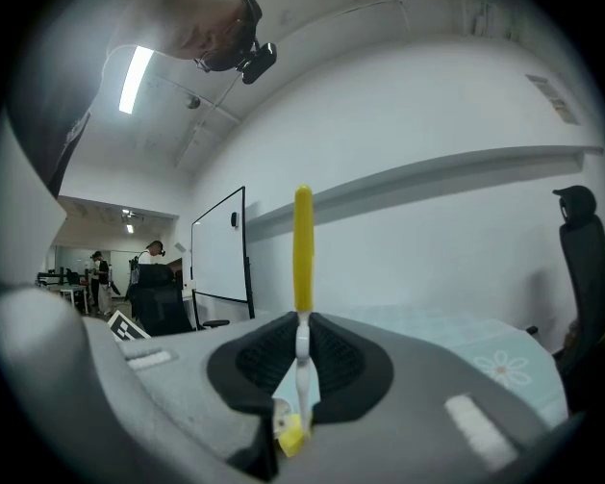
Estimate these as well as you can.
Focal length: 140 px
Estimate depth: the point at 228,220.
1.33 meters
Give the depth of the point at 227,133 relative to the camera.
2.08 meters
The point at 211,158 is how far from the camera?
2.33 meters
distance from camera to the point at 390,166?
0.76 meters
